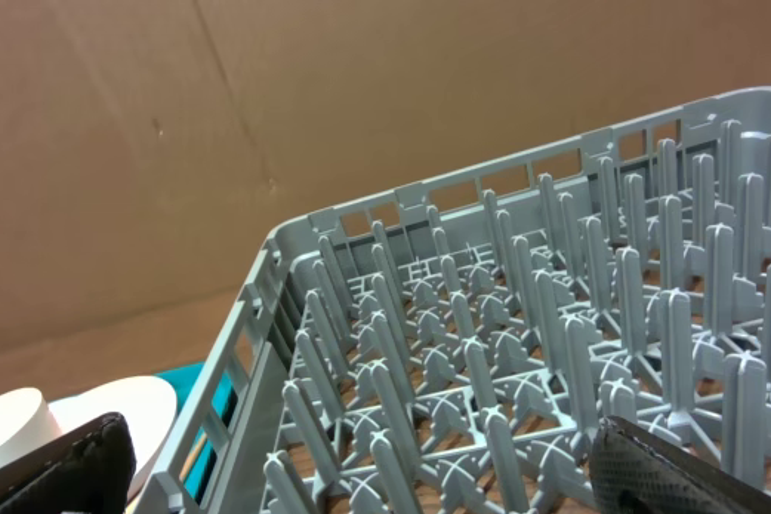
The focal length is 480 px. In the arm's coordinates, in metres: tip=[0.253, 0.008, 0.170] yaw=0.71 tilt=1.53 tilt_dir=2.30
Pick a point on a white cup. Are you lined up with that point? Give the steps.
White cup: pixel (11, 424)
Going straight down, the gripper lands: below the image
Error right in the image ≈ -0.279 m
Error up in the image ≈ 0.168 m
Image right, in the arm's axes = (cos(yaw), sin(yaw)) = (cos(0.71), sin(0.71)) = (0.758, 0.652)
Image up, in the arm's axes = (-sin(yaw), cos(yaw)) = (-0.652, 0.758)
Move = error right × image right + error up × image up = -0.279 × (0.758, 0.652) + 0.168 × (-0.652, 0.758) = (-0.321, -0.055) m
Target = tip + move = (0.253, 0.008) + (-0.321, -0.055) = (-0.068, -0.047) m
Length of the move = √((-0.321)² + (-0.055)²) = 0.326 m
Lined up (within 0.02 m)? 0.326 ≥ 0.02, so no
